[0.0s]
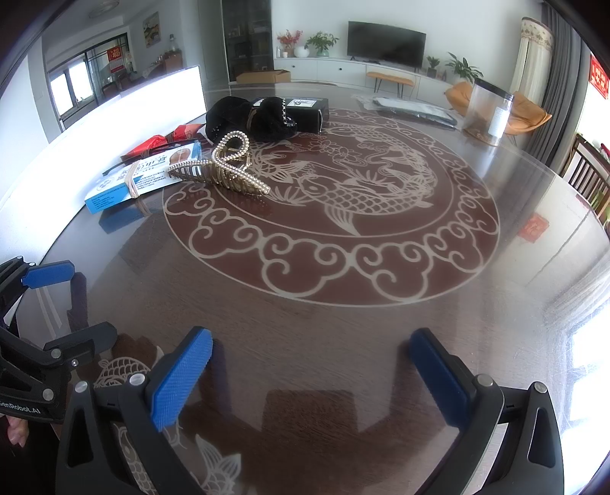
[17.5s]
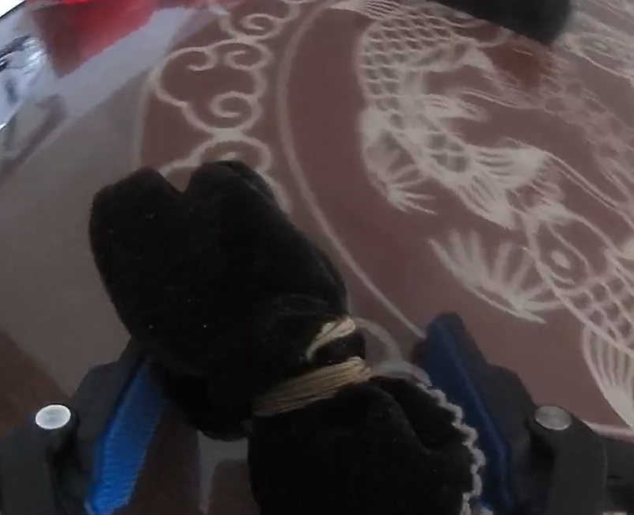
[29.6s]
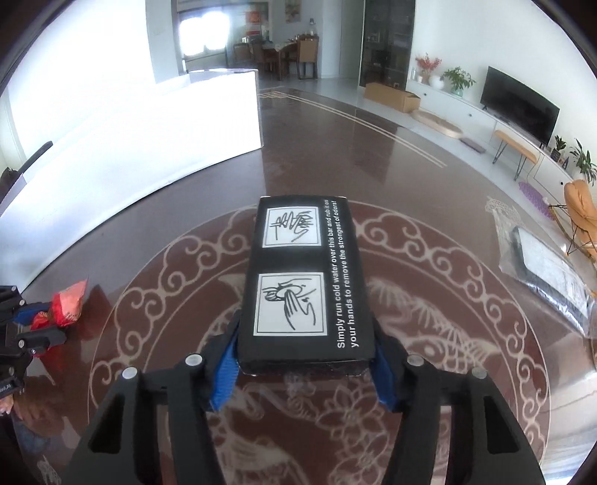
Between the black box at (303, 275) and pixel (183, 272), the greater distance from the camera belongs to pixel (183, 272).
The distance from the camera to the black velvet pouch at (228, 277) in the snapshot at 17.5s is 9 cm.
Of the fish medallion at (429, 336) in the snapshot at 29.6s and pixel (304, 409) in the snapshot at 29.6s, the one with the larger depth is the fish medallion at (429, 336) in the snapshot at 29.6s.
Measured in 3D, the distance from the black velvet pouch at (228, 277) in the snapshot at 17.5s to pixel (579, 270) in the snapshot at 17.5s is 11 cm.
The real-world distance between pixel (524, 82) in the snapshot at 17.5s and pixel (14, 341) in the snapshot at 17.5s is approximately 21 cm.
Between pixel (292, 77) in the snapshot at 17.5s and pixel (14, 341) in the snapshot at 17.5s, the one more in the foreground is pixel (14, 341) in the snapshot at 17.5s.
